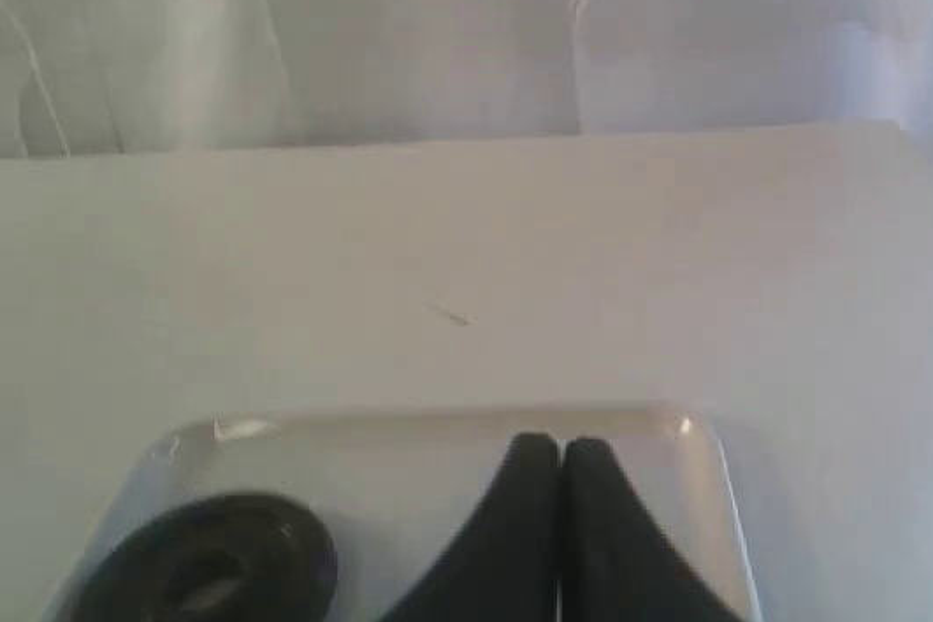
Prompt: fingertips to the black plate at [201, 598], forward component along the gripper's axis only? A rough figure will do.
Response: about 16 cm

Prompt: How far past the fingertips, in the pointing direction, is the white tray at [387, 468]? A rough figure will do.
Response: about 23 cm

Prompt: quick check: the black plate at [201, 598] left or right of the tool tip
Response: left

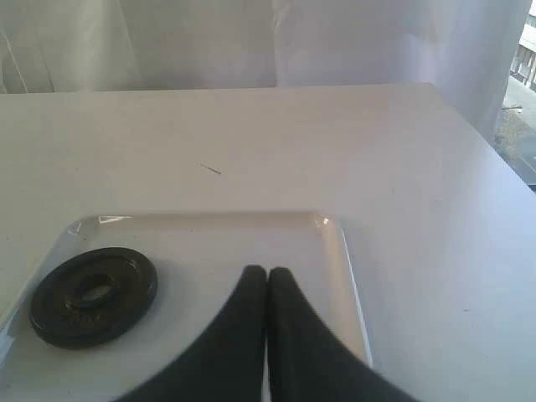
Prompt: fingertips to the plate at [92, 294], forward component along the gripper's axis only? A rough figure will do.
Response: about 17 cm

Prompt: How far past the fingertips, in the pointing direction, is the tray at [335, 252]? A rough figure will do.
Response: about 21 cm

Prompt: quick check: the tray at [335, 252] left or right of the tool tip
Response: right

